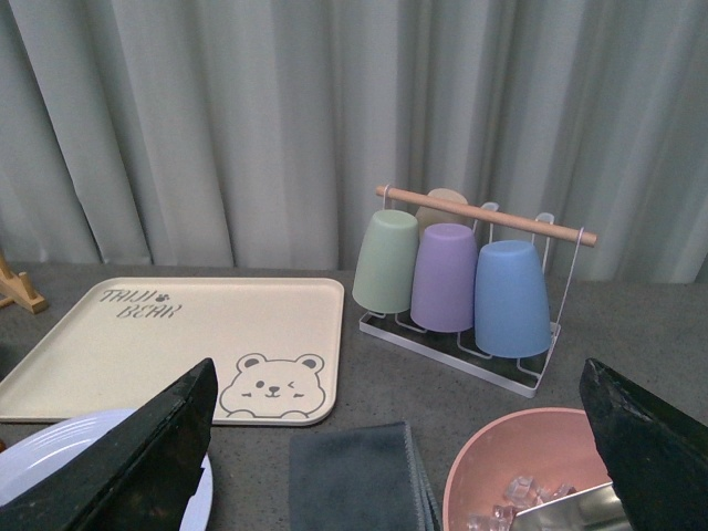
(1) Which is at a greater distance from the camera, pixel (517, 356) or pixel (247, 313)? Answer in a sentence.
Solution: Seen from the camera, of pixel (517, 356) and pixel (247, 313) the further one is pixel (247, 313).
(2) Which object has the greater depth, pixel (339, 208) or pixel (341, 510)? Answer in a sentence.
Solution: Ranking pixel (339, 208) and pixel (341, 510) by depth, the farther comes out as pixel (339, 208).
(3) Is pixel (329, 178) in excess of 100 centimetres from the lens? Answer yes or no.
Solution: No.
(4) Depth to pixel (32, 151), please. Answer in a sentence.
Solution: By my estimate, pixel (32, 151) is 63.4 centimetres from the camera.
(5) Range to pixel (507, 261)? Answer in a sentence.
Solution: Looking through the camera, pixel (507, 261) is about 42.2 centimetres away.
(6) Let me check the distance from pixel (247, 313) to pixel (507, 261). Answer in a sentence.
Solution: The actual distance between pixel (247, 313) and pixel (507, 261) is close to 36.6 centimetres.
